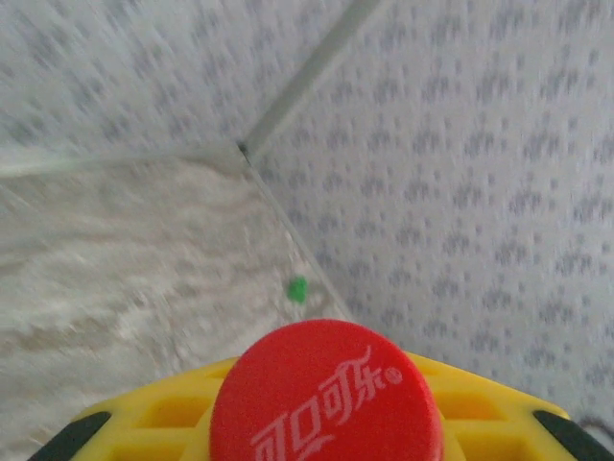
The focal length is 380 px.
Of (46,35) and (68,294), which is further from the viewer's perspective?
(68,294)

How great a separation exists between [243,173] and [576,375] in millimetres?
679

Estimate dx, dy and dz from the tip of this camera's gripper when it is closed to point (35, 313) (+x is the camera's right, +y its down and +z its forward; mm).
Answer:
(-298, 53, 305)

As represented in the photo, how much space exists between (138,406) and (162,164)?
623 mm

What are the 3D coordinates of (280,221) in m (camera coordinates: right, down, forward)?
(-0.061, -0.019, 0.746)

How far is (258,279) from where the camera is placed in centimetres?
62.7

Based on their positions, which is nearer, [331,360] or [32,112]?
[331,360]

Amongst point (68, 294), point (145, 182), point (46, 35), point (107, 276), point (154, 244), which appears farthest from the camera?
point (145, 182)

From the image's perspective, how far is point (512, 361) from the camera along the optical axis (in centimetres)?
64.6

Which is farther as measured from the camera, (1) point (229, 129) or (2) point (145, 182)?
(1) point (229, 129)

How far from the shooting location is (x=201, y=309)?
530mm

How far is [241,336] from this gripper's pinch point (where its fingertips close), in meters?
0.48

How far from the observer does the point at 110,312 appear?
0.45 m

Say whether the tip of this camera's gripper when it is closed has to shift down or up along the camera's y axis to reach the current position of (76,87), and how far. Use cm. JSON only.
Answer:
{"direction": "up", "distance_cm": 21.2}

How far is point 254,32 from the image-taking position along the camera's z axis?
0.56m

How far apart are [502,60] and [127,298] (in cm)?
62.1

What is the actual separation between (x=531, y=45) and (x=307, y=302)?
52.4 centimetres

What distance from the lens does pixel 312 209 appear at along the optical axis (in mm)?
806

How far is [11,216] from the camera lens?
0.43 m

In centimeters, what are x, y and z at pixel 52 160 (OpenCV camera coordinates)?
(-35.5, -9.6, 50.9)

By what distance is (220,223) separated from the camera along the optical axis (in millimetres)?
639

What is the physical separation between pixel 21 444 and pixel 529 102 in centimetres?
72.7

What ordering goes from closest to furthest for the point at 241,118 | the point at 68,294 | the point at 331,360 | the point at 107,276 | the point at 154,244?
the point at 331,360 < the point at 68,294 < the point at 107,276 < the point at 154,244 < the point at 241,118

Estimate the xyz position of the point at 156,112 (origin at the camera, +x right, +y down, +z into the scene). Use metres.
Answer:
(-0.243, -0.185, 0.588)

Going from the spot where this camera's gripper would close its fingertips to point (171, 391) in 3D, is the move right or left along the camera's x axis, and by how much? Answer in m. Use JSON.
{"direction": "left", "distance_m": 0.028}

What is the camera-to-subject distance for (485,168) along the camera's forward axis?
601 millimetres

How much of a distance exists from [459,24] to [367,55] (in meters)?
0.15
